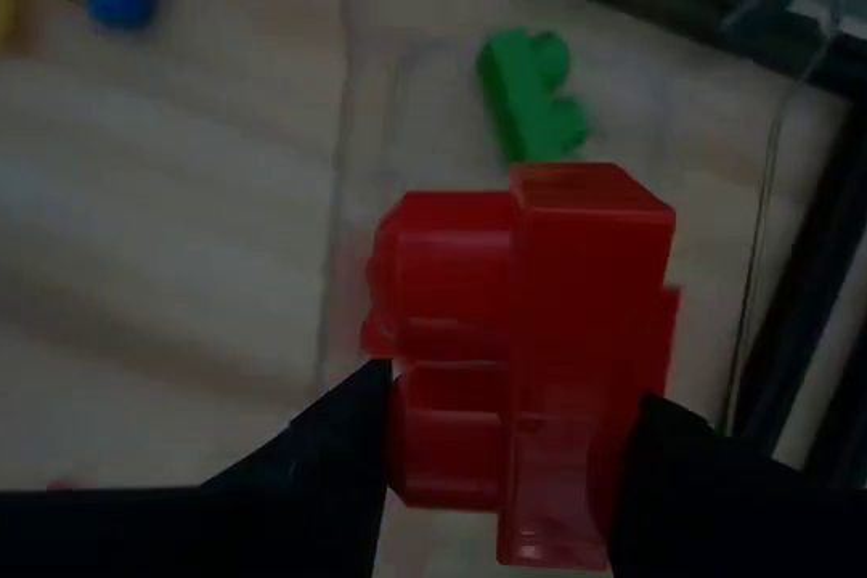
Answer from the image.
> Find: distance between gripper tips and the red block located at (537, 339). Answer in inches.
~1.3 in
